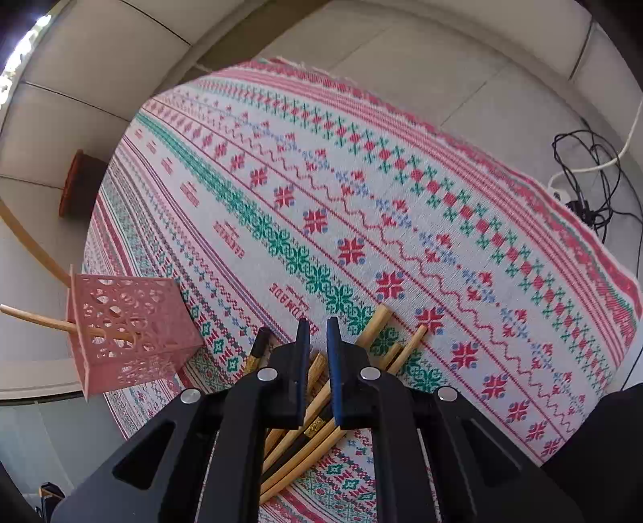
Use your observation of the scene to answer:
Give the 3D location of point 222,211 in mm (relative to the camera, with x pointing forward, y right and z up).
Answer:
(176, -72, 42)

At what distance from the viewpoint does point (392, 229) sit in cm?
12.6

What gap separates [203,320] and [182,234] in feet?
0.258

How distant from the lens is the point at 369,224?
0.432 feet

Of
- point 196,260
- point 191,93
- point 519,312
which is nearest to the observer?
point 519,312

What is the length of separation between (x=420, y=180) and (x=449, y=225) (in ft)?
0.096

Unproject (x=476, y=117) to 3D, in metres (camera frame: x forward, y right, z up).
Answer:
(0.319, 0.288, 0.268)

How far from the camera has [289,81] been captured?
162 mm

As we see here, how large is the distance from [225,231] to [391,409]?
158 millimetres

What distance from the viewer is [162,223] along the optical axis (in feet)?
0.692

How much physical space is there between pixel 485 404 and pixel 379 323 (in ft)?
0.269

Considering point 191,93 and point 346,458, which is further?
point 191,93

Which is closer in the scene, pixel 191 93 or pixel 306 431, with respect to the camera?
pixel 306 431

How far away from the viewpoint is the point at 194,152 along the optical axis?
0.654 feet

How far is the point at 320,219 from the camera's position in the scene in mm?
143

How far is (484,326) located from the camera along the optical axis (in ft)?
0.339

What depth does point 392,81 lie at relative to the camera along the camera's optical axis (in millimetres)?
382

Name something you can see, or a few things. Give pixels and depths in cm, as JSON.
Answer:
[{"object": "woven tablecloth", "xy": [281, 161], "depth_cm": 15.7}]
